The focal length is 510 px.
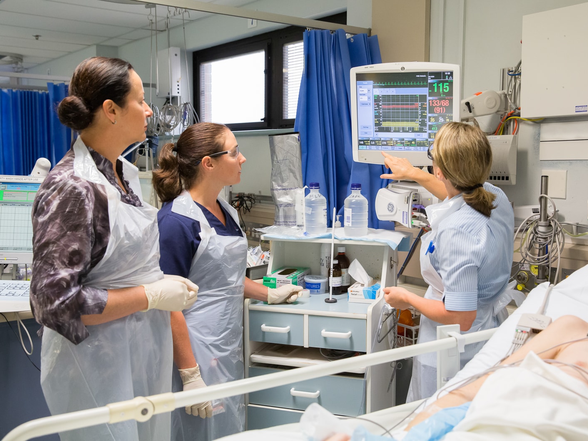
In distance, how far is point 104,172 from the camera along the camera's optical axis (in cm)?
140

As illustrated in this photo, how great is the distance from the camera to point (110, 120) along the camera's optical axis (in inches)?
54.4

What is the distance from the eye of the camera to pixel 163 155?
1916 mm

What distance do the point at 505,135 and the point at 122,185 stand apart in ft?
5.57

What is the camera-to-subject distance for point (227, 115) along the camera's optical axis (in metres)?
4.73

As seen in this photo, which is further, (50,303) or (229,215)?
(229,215)

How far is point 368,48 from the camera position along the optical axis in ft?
8.92

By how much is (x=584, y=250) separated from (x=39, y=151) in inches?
165

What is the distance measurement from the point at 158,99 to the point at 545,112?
3969 millimetres

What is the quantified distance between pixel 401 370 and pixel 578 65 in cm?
157

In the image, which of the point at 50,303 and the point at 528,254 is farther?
the point at 528,254

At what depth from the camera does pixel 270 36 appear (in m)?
4.15

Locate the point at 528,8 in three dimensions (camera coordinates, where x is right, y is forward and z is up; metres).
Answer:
(1.11, 2.39, 1.00)

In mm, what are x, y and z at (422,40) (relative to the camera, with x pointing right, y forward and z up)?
(691, 2728, 966)

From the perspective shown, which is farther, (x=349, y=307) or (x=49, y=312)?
(x=349, y=307)

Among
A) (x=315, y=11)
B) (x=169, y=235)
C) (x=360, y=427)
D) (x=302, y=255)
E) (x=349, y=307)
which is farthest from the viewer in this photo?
(x=315, y=11)

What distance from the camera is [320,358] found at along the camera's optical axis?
2.13 meters

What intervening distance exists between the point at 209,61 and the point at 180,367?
384cm

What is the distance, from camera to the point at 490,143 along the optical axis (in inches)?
92.9

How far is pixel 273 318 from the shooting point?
81.9 inches

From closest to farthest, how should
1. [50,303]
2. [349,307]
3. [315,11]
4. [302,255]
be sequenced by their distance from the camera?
[50,303] < [349,307] < [302,255] < [315,11]

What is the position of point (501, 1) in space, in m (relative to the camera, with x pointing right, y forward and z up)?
(1.02, 2.50, 1.08)

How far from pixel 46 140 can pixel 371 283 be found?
3450 mm
